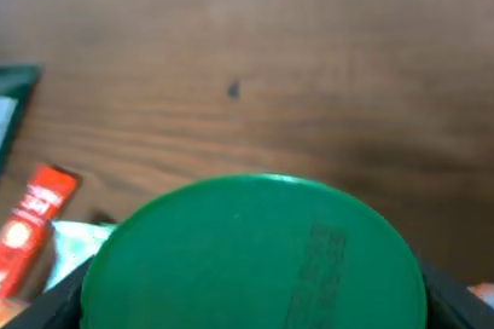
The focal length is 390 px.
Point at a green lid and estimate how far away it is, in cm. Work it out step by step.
Location: (255, 272)
Opposite edges: (88, 269), (418, 269)
Span in pixels = 418 - 88 = 330 px
Actual span: about 6.3 cm
Distance = focal length * actual span / span in pixels = 390 * 6.3 / 330 = 7.4 cm
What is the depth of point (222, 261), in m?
0.076
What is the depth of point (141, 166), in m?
0.287
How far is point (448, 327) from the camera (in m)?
0.066
